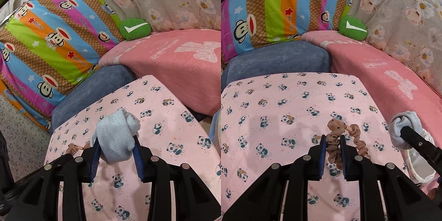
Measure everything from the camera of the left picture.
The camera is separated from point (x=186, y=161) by 14.5 centimeters.
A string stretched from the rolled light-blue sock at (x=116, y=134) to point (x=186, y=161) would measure 16.6 centimeters.
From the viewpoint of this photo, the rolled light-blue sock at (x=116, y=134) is 9.6 centimeters away.
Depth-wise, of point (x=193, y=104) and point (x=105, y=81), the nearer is point (x=193, y=104).
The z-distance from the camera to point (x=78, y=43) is 79.2 centimeters.
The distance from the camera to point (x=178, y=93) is 41.7 centimeters.
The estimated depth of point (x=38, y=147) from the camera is 65.0 centimeters.
